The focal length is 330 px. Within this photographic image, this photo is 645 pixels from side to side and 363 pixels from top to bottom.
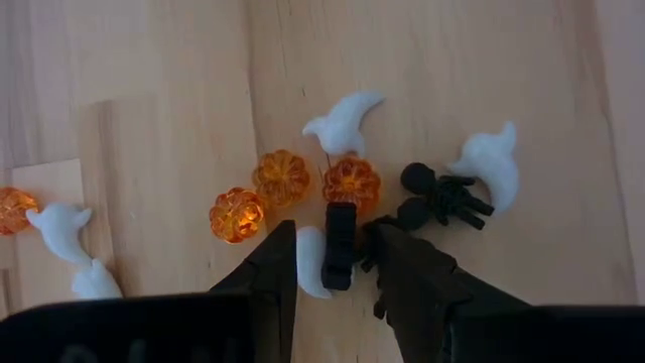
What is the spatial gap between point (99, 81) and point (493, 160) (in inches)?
7.11

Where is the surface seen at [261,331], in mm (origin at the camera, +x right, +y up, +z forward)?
(-9, -21, 47)

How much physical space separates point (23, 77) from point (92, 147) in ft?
0.181

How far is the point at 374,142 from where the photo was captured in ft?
0.442

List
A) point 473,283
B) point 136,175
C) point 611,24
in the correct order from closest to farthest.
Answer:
point 473,283 < point 611,24 < point 136,175

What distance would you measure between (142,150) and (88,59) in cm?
5.5

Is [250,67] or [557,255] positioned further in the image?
[250,67]

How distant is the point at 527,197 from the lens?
0.124 m

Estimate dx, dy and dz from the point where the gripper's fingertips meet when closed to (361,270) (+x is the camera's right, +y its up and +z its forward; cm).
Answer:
(0.5, -1.7, 2.6)

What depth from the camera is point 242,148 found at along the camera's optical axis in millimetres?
145

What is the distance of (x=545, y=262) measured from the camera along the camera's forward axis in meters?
0.123

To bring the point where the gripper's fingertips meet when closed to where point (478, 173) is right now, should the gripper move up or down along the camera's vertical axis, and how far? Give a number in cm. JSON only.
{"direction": "up", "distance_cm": 2.3}

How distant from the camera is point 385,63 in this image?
0.440ft

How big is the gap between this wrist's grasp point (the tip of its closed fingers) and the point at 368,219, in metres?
0.025

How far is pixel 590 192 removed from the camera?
0.121m

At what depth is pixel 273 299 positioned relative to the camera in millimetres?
60

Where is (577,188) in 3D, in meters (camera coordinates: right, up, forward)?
(0.095, -0.001, 0.121)

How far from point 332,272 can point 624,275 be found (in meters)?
0.107

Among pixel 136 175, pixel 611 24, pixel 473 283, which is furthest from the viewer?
pixel 136 175

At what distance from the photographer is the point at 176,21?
151mm

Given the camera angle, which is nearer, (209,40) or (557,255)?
(557,255)

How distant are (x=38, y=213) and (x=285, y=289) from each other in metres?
0.166

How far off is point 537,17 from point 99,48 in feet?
0.640

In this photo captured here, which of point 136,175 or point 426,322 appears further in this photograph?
point 136,175

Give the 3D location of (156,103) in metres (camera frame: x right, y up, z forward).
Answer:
(-0.079, 0.038, 0.152)

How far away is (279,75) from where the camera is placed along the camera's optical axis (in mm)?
142

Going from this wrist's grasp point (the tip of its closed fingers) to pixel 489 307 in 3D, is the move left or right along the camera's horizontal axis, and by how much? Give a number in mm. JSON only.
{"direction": "right", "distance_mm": 20}
